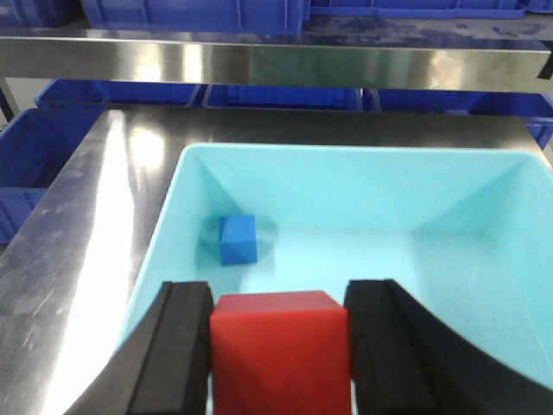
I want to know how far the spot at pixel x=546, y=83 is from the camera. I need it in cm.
Somewhere near 58.4 cm.

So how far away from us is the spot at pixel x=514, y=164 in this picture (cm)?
Looks like 39.0 cm.

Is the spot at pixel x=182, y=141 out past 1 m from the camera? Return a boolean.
false

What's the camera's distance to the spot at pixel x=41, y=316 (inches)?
It's 14.7 in away.

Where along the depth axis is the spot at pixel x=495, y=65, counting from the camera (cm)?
57.3 cm from the camera.

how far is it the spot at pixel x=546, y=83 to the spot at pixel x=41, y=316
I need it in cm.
roughly 66.1 cm

